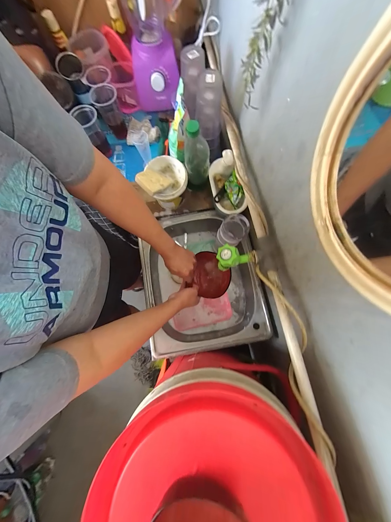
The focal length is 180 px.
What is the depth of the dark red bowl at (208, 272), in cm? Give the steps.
Endpoints: (215, 253), (201, 297)
True size ≈ 15.9 cm
Size in pixels = √((215 - 201)² + (297 - 253)²) = 46 px
Distance = focal length × true size / size in pixels = 180 × 15.9 / 46 = 62.2 cm
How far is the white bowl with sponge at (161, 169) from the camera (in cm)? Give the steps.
Endpoints: (149, 194), (181, 162)
True size ≈ 14.1 cm
Size in pixels = √((181 - 149)² + (194 - 162)²) = 45 px
Distance = focal length × true size / size in pixels = 180 × 14.1 / 45 = 56.4 cm
